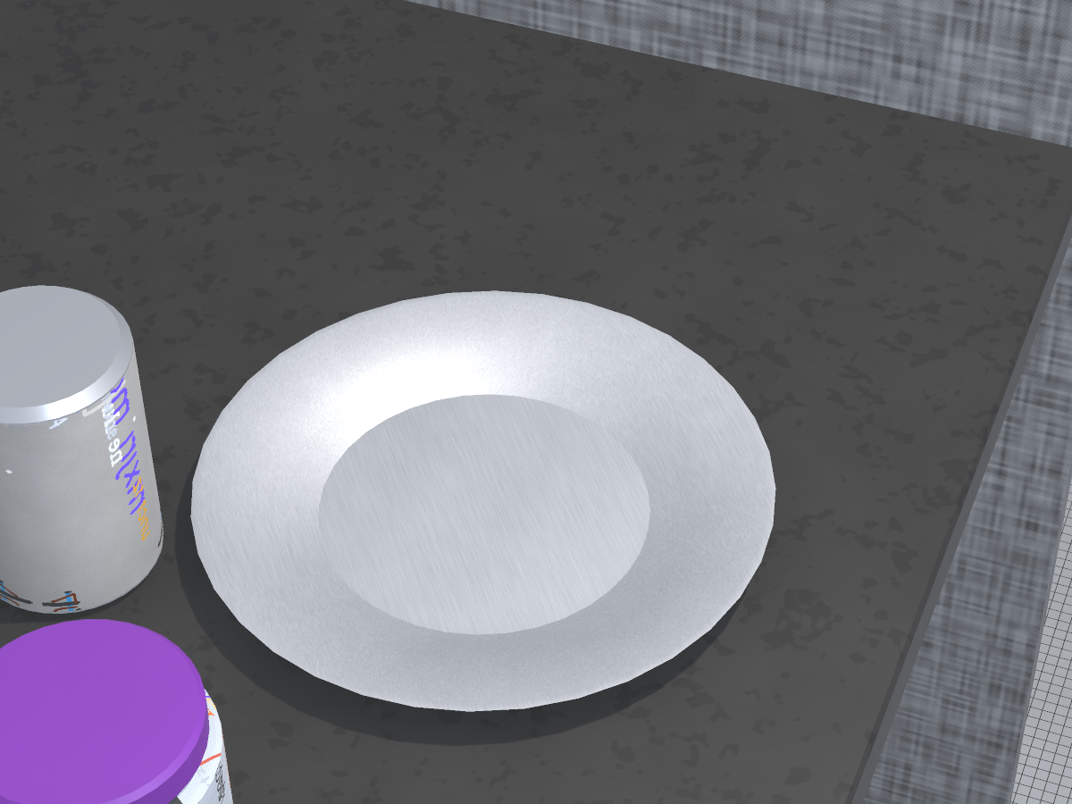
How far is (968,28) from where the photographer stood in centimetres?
124.8

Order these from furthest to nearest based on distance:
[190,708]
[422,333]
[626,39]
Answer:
[626,39], [422,333], [190,708]

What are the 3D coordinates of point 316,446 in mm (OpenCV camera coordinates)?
(-89, 18, 1057)

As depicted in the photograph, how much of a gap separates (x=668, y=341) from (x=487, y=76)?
8.81 inches

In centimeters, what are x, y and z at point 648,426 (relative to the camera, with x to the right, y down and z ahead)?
(4.6, 1.0, 106.1)

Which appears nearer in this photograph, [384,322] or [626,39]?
[384,322]

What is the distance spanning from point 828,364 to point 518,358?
13.1cm

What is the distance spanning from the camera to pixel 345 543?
102.2 cm

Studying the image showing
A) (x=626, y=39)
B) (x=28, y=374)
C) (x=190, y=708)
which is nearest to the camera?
(x=190, y=708)

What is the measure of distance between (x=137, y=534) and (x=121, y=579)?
0.76 inches

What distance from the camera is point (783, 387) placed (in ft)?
3.574

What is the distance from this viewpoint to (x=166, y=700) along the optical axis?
0.838m

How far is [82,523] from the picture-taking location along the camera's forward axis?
968 millimetres

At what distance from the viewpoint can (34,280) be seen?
1.144 meters

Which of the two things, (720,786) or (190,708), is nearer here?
(190,708)

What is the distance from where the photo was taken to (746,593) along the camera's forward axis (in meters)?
1.006

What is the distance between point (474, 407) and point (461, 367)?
2.1 centimetres

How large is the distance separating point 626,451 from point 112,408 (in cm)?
22.2

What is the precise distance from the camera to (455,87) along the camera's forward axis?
1.241m

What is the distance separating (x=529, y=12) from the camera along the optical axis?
134.1cm

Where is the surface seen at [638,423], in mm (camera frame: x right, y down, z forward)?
(42, 9, 1063)
